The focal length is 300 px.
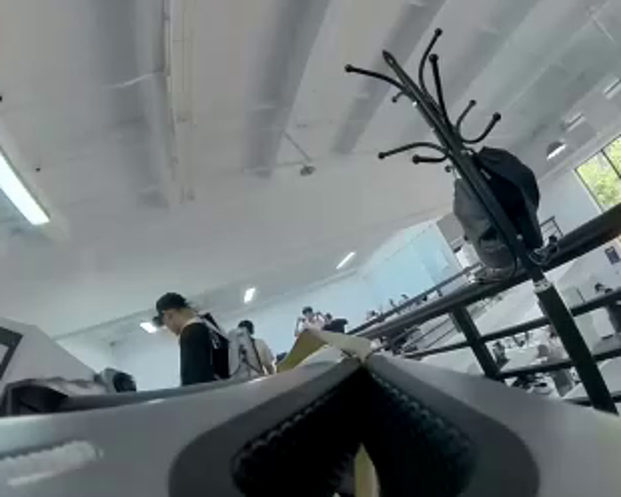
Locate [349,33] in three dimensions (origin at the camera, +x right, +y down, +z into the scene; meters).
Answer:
(0.340, -2.274, 2.726)

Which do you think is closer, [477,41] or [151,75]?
[151,75]

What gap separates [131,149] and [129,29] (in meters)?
1.329

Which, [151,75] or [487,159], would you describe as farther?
[151,75]

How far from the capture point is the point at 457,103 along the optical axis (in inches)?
163.55

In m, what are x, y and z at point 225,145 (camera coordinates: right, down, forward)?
(-1.057, -1.224, 3.557)

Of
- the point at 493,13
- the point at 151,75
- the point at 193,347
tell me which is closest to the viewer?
the point at 193,347

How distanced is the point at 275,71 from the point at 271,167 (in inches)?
57.61

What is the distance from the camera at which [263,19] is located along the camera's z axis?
7.561 ft

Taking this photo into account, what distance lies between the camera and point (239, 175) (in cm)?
419.1

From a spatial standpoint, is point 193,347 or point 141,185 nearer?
point 193,347

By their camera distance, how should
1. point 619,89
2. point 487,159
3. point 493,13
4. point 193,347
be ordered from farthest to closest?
point 619,89 → point 493,13 → point 193,347 → point 487,159

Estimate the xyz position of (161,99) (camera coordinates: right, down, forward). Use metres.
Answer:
(-1.407, -1.313, 2.512)

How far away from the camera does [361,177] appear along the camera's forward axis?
196.43 inches

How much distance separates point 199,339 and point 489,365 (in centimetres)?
138.3

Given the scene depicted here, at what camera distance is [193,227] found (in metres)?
4.171

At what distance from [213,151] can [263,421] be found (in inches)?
152.15

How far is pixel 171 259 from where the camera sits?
4.123 metres

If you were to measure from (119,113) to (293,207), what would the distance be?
2709mm

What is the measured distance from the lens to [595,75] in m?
3.581

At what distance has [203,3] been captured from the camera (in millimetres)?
1975

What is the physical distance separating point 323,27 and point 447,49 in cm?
198.5

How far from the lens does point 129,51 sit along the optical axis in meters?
2.030
